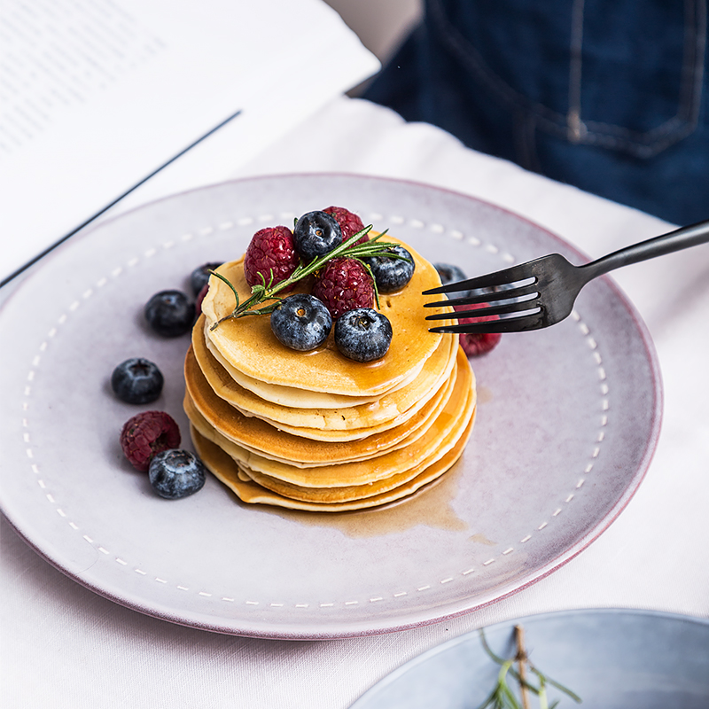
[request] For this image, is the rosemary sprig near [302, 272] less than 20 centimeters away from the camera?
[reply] No
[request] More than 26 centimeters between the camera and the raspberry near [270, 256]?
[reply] Yes
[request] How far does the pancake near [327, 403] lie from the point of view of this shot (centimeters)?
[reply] 34.1
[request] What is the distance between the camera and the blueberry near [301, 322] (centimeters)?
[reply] 33.5
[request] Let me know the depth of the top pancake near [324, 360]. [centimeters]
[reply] 34.3
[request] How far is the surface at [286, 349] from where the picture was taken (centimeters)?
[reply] 34.4
